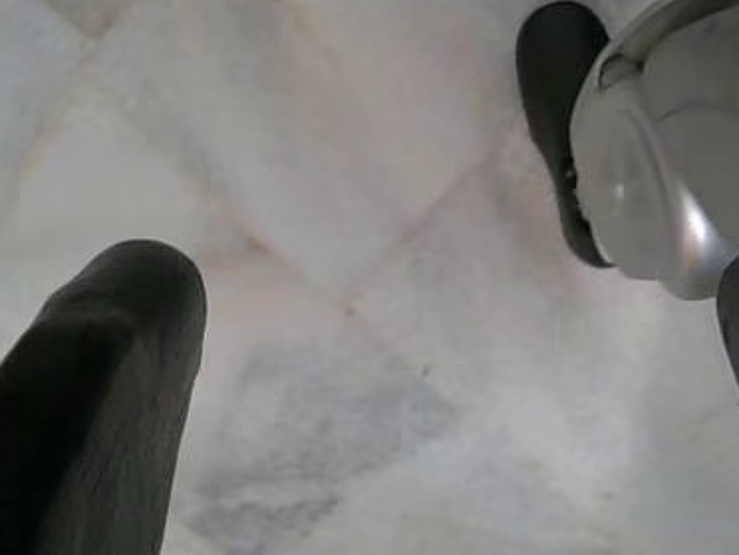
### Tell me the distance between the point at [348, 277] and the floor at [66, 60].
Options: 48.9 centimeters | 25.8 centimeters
25.8 centimeters

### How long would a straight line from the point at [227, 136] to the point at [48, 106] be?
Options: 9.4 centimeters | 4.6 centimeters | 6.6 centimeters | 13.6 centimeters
13.6 centimeters

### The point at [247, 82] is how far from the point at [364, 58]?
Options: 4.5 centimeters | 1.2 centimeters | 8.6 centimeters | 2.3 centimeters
8.6 centimeters

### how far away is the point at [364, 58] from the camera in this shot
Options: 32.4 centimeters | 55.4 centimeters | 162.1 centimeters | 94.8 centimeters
55.4 centimeters

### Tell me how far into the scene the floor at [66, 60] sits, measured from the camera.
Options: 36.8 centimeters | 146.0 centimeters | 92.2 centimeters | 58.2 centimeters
58.2 centimeters

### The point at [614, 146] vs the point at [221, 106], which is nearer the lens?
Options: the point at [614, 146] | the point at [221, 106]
the point at [614, 146]

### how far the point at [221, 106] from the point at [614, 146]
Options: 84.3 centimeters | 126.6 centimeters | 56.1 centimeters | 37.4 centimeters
37.4 centimeters

